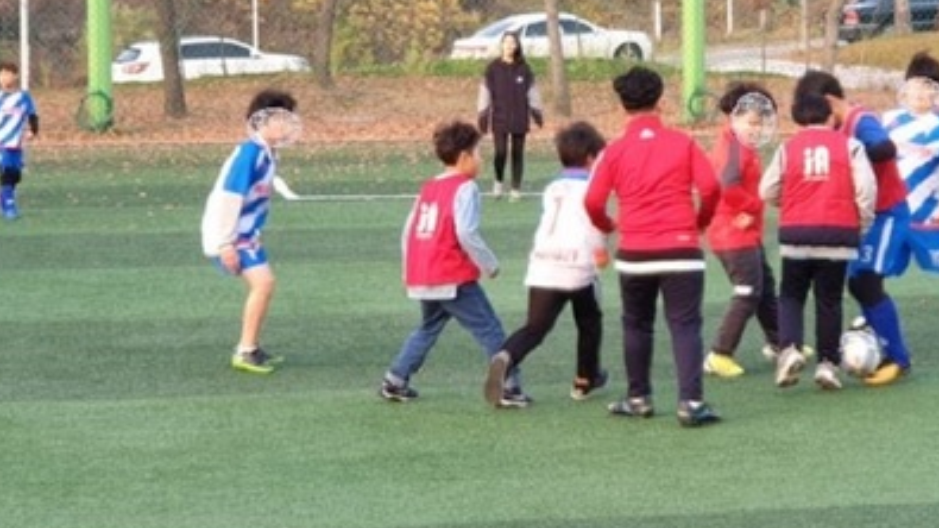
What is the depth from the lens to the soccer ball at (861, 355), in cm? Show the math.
Edges: (861, 327), (861, 377)
Physical size across the view ≈ 22.5 cm
Size in the image = 377 - 327 = 50 px
Focal length ≈ 2780 px
Distance = focal length · physical size / size in the image = 2780 · 22.5 / 50 = 1251.0 cm
